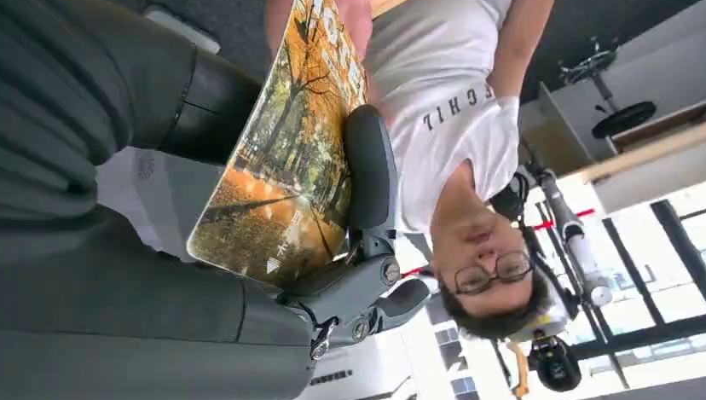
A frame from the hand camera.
* **the spot at pixel (684,34) range from camera (m):** 2.05
* **the spot at pixel (593,148) depth (from camera) (m):** 2.22
* **the spot at pixel (415,180)/the spot at pixel (529,87) farther from lens:** spot at pixel (529,87)
* **the spot at pixel (182,26) depth (from camera) (m):** 1.30
* **camera range to the spot at pixel (571,134) (m):** 2.28
* **the spot at pixel (461,73) distance from viewpoint (m):** 0.76
* **range the spot at pixel (571,134) to the spot at pixel (461,73) (m):** 1.91
